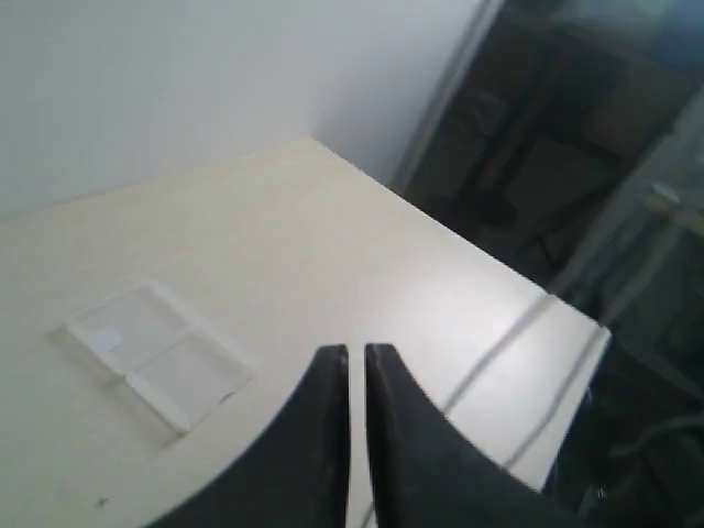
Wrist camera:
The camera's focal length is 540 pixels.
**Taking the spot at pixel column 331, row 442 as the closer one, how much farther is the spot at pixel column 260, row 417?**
Around 0.505m deeper.

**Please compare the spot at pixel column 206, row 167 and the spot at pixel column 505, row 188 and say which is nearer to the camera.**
The spot at pixel column 206, row 167 is in front.

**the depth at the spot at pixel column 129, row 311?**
The spot at pixel column 129, row 311 sits about 0.641m away.

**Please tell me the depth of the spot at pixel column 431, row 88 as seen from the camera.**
That's 1.518m.

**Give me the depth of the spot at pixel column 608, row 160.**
The spot at pixel column 608, row 160 sits about 2.568m away.

